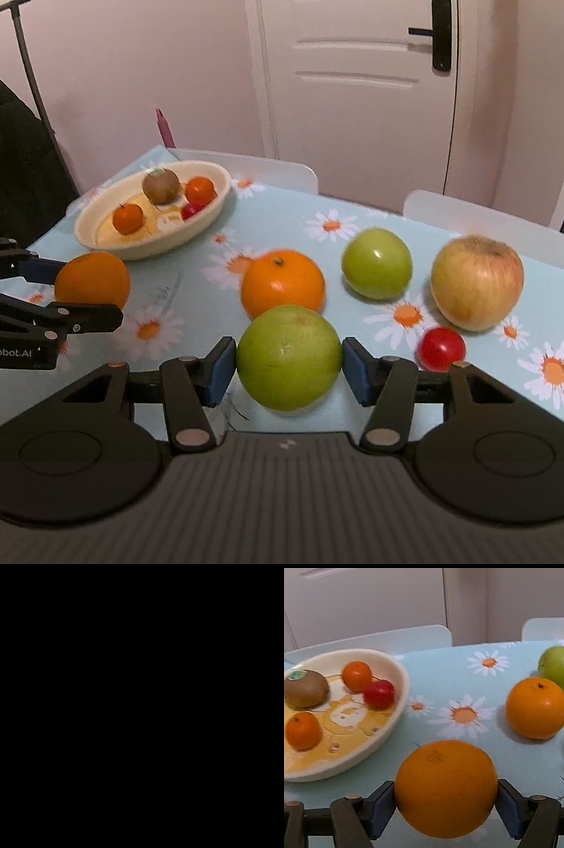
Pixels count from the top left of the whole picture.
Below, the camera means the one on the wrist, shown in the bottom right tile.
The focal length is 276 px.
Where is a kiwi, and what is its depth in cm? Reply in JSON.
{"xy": [305, 688], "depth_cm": 28.1}
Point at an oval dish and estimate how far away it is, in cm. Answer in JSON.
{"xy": [398, 675], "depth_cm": 29.0}
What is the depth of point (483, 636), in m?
1.335
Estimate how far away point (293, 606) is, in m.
1.056
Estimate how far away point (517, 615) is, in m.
0.859
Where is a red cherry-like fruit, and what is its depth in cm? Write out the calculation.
Location: (379, 694)
Opposite edges: (378, 710), (380, 679)
Span in pixels = √((380 − 378)² + (710 − 679)²) = 31 px
Physical span ≈ 3.2 cm
Distance from the camera = focal length × physical span / span in pixels = 276 × 3.2 / 31 = 28.5 cm
